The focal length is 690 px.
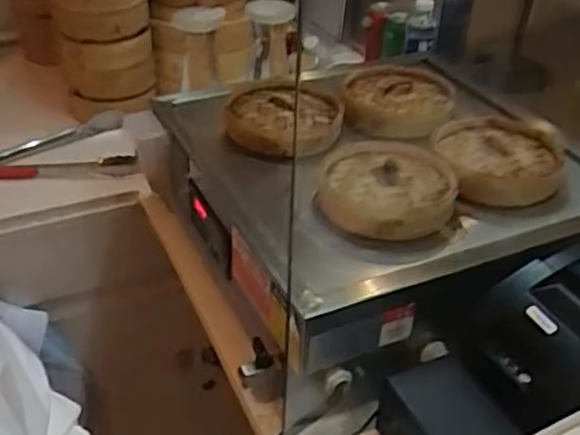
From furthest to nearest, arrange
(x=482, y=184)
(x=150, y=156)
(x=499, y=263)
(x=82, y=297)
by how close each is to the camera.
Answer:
(x=82, y=297), (x=150, y=156), (x=482, y=184), (x=499, y=263)

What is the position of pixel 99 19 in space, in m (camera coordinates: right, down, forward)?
(-0.299, -0.311, 1.079)

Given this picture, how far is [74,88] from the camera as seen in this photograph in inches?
45.88

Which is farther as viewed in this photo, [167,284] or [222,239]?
[167,284]

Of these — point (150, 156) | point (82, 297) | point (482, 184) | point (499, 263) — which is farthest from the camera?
point (82, 297)

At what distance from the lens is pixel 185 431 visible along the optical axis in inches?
54.51

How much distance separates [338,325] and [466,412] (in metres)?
0.136

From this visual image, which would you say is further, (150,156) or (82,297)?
(82,297)

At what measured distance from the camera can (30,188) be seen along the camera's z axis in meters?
1.059

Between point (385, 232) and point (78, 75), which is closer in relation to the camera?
point (385, 232)

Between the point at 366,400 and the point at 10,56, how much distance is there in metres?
1.087

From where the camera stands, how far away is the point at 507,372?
0.624 metres

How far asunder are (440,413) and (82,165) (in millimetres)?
684

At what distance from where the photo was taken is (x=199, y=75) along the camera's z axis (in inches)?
45.50

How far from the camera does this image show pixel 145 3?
112.5 centimetres

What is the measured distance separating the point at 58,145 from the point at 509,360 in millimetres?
817

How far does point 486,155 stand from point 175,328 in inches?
25.50

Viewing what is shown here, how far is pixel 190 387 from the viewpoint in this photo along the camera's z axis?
4.355 feet

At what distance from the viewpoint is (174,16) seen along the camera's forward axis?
3.460ft

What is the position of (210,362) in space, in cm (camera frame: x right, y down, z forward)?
(-14.8, 27.1, 129.5)

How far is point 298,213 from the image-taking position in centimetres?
77.3

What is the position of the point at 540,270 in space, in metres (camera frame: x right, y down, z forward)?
(0.229, 0.049, 0.646)

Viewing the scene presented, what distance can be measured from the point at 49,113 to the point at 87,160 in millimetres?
210
